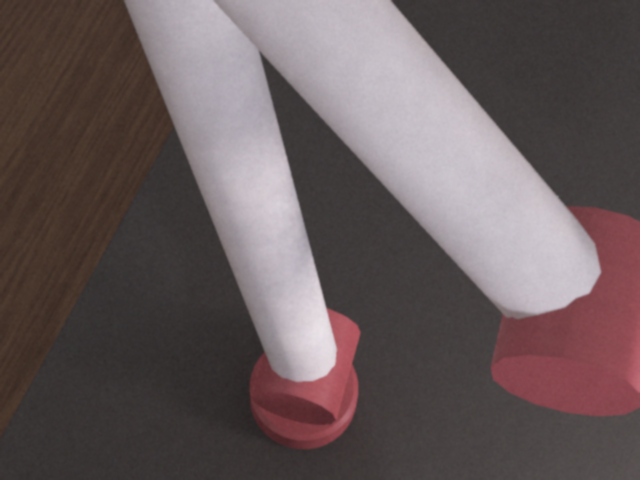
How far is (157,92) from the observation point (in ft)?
7.00

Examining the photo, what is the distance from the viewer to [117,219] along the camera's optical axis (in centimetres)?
203.9

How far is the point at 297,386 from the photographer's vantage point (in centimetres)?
95.8

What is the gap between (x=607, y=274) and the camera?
1.837 ft

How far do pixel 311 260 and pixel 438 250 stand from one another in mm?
335

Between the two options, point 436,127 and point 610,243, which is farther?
point 610,243

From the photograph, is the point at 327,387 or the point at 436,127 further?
the point at 327,387

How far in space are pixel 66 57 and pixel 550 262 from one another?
67.81 inches

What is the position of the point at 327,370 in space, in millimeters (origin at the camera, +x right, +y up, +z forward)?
(6, -98, 965)

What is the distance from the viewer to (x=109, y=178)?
6.783 ft

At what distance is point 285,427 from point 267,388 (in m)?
0.09

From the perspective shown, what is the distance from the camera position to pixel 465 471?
3.489 ft

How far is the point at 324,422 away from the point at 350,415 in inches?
2.14

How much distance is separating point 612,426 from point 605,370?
564mm

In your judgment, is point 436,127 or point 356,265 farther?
point 356,265

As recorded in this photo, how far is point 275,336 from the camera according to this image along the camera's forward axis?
2.892 ft

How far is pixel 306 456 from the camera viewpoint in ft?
3.49

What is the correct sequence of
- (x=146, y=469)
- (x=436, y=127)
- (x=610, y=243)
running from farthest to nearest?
(x=146, y=469) > (x=610, y=243) > (x=436, y=127)

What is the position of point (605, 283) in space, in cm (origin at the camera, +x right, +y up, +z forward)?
(12.4, -1.9, 55.8)

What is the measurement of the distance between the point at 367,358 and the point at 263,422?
0.375ft

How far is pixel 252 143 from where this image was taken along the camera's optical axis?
0.66 m

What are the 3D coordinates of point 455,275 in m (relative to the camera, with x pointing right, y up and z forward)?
(0.120, -0.031, 1.135)

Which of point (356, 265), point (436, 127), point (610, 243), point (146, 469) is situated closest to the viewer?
point (436, 127)
